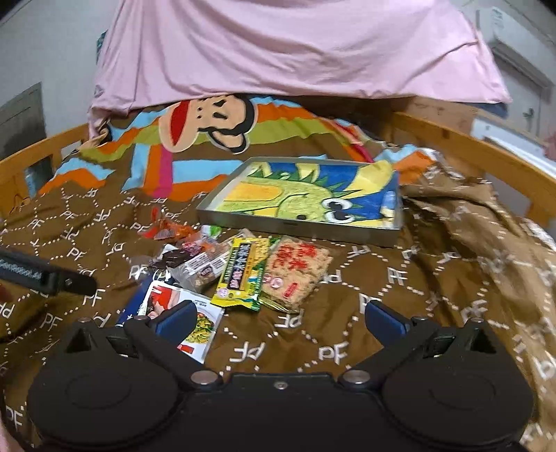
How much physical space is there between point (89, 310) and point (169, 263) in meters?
0.131

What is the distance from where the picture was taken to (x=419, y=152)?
0.497m

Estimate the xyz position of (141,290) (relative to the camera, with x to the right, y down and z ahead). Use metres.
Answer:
(-0.173, 0.063, 0.285)

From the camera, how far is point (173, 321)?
4.07 inches

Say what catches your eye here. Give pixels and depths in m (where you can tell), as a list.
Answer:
- rice cracker pack (295, 275): 0.309 m
- brown quilt (382, 278): 0.307 m
- orange-red wrapper (167, 229): 0.408 m
- metal tray (299, 231)
- yellow packet (243, 278): 0.300 m
- pink sheet (295, 52): 0.652 m

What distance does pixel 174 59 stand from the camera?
2.397 ft

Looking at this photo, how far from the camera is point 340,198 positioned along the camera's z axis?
1.624ft

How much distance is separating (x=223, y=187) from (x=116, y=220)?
0.232 metres

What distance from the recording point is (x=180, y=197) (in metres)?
0.547

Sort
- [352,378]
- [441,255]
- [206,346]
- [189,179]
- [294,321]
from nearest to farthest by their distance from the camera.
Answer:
[352,378] → [206,346] → [294,321] → [441,255] → [189,179]

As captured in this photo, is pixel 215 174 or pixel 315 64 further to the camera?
pixel 315 64

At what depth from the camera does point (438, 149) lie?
1.689 ft

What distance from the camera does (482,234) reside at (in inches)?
10.18

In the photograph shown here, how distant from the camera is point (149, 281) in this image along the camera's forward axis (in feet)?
0.973

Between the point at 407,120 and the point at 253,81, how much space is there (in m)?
0.490

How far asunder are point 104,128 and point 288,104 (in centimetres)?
65.6

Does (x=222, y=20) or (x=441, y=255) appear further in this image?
(x=222, y=20)

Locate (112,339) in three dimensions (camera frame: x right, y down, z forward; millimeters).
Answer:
(-58, 35, 71)
